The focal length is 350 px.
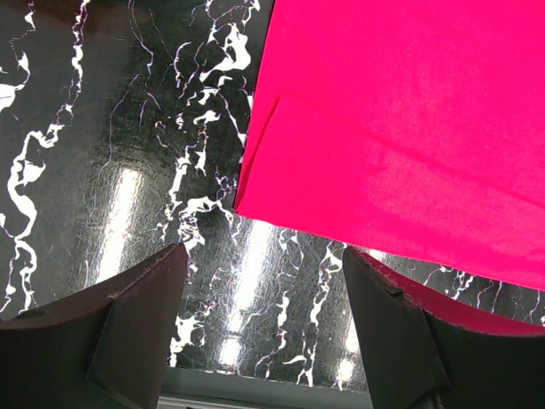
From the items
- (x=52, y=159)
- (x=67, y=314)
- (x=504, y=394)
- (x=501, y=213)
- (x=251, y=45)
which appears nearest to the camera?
(x=504, y=394)

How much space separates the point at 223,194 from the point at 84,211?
0.12 meters

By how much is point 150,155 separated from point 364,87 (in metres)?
0.21

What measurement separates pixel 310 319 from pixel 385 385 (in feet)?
0.83

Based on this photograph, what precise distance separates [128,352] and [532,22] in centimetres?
48.1

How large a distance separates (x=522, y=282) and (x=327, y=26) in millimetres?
349

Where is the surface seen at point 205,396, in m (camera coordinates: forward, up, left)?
(0.330, -0.186, 0.065)

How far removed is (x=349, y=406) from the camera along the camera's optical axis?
1.182 feet

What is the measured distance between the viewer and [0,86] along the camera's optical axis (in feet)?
0.88

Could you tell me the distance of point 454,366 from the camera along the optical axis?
6.2 centimetres

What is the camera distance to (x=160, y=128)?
297 millimetres

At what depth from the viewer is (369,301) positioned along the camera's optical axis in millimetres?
114

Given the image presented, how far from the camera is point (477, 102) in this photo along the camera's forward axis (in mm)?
361

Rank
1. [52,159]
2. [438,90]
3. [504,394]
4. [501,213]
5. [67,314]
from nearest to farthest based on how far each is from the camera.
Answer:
[504,394] < [67,314] < [52,159] < [438,90] < [501,213]

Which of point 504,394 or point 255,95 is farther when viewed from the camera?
point 255,95

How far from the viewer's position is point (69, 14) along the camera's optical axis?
0.28m

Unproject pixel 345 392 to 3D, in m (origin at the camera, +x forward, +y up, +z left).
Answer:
(0.358, -0.196, -0.076)

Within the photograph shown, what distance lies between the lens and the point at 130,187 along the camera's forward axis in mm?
295

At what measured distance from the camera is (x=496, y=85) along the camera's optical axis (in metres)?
0.37

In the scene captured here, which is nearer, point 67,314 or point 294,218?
point 67,314

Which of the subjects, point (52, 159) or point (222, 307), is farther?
point (222, 307)

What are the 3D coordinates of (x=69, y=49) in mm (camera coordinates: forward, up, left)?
(277, 125, 163)

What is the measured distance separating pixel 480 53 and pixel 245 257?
1.044ft
